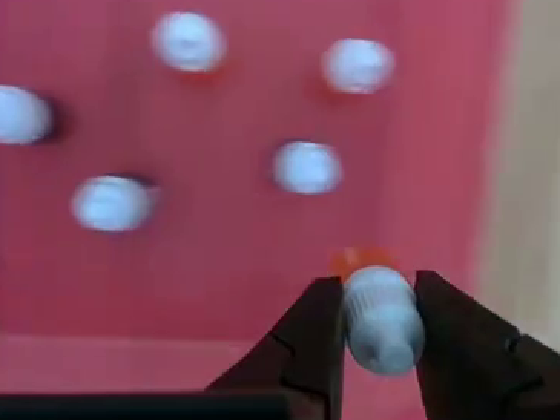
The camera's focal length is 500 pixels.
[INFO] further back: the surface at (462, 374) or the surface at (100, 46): surface at (100, 46)
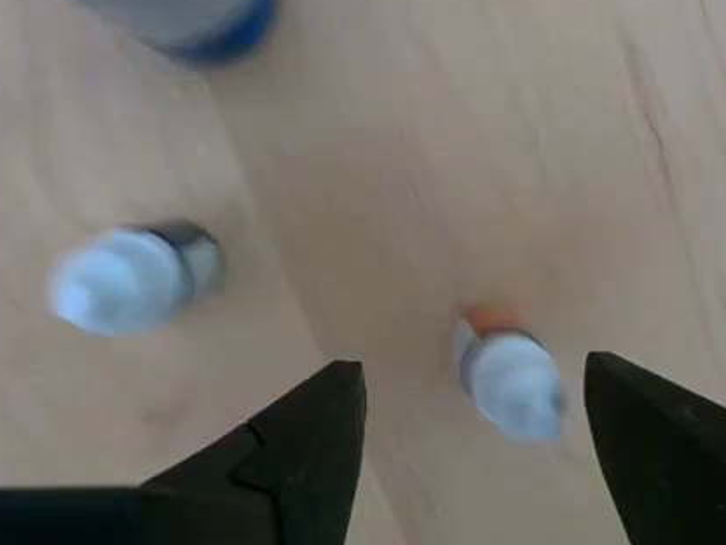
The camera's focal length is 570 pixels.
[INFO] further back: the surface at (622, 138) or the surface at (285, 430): surface at (622, 138)
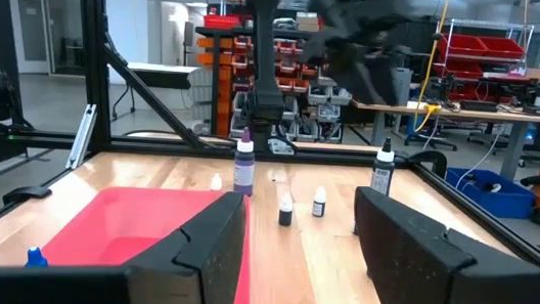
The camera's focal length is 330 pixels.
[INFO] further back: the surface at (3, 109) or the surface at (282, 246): surface at (3, 109)
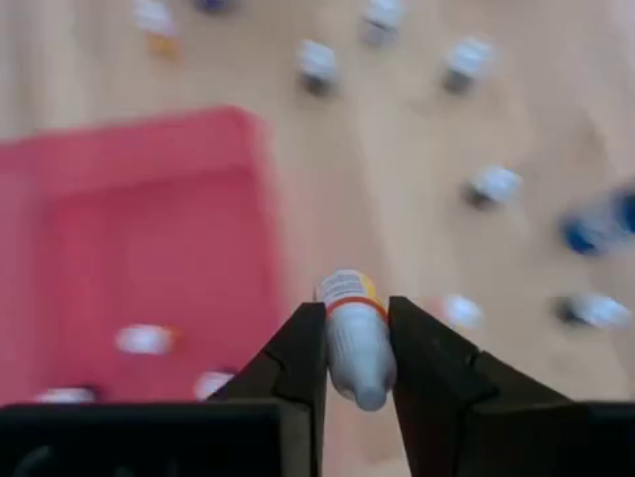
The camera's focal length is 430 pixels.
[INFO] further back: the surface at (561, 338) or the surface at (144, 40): surface at (144, 40)
